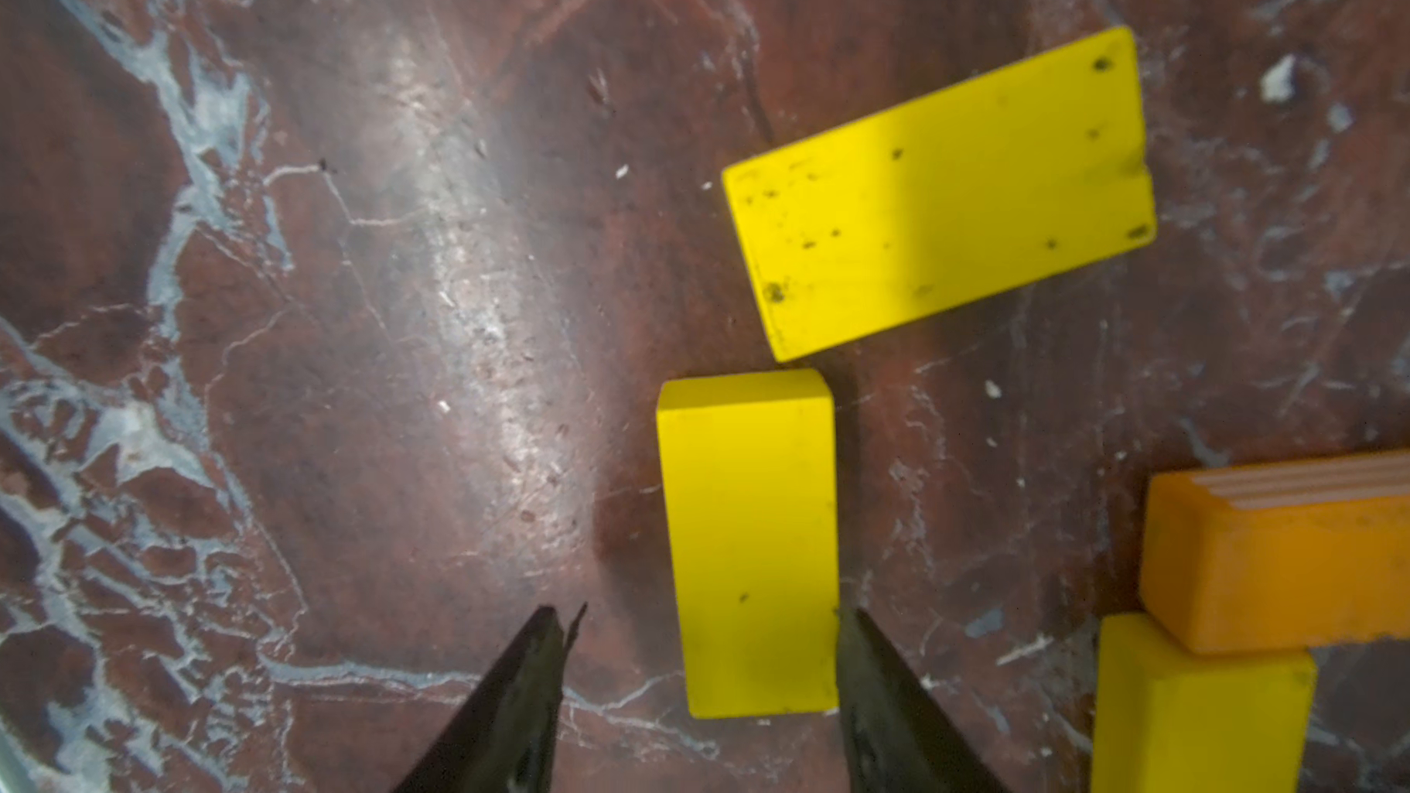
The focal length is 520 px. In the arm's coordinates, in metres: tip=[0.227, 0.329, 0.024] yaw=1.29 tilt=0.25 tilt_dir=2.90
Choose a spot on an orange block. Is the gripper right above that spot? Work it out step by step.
Orange block: pixel (1302, 552)
Where the gripper would land: (697, 621)
Gap right in the picture ~ 0.106 m
Gap up in the picture ~ 0.016 m
Picture right, in the arm's axes = (cos(yaw), sin(yaw)) = (cos(1.29), sin(1.29)) = (0.277, 0.961)
Picture up, in the arm's axes = (-sin(yaw), cos(yaw)) = (-0.961, 0.277)
Move = gap right * picture right + gap up * picture up = 0.106 * (0.277, 0.961) + 0.016 * (-0.961, 0.277) = (0.014, 0.106) m
Goal = tip + move = (0.227, 0.329) + (0.014, 0.106) = (0.241, 0.435) m
Distance to move = sqrt(0.014**2 + 0.106**2) = 0.107 m
Lined up (within 0.02 m)? 0.107 >= 0.02, so no
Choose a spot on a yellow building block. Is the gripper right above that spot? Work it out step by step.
Yellow building block: pixel (983, 188)
Where the gripper would land: (697, 621)
Gap right in the picture ~ 0.041 m
Gap up in the picture ~ 0.073 m
Picture right, in the arm's axes = (cos(yaw), sin(yaw)) = (cos(1.29), sin(1.29)) = (0.277, 0.961)
Picture up, in the arm's axes = (-sin(yaw), cos(yaw)) = (-0.961, 0.277)
Move = gap right * picture right + gap up * picture up = 0.041 * (0.277, 0.961) + 0.073 * (-0.961, 0.277) = (-0.059, 0.060) m
Goal = tip + move = (0.227, 0.329) + (-0.059, 0.060) = (0.168, 0.389) m
Distance to move = sqrt((-0.059)**2 + 0.060**2) = 0.084 m
Lined up (within 0.02 m)? 0.084 >= 0.02, so no
